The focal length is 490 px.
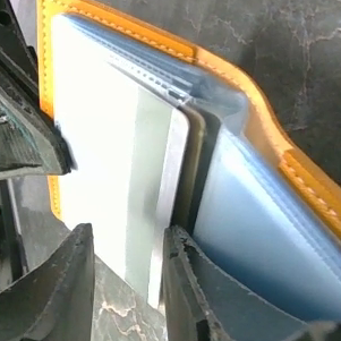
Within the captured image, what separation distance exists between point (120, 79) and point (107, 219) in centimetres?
5.1

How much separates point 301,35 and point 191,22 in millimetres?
71

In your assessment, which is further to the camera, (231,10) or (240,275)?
(231,10)

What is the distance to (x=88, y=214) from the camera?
0.171 meters

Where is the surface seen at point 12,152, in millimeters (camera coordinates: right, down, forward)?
(-66, -8, 200)

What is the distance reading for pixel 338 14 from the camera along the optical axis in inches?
5.23

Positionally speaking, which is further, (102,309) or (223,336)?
(102,309)

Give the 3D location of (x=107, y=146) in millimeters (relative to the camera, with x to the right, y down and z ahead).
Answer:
(-19, -7, 147)

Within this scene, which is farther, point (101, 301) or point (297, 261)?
point (101, 301)

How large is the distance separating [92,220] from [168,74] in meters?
0.068

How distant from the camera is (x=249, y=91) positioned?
0.119 m

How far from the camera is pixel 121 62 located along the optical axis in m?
0.131

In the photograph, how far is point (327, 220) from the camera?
0.323 ft

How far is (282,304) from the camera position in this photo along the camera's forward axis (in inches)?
4.13

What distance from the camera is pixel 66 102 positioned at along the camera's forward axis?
0.159m

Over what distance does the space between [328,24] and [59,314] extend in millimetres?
104

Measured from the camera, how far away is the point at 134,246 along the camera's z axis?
153 millimetres
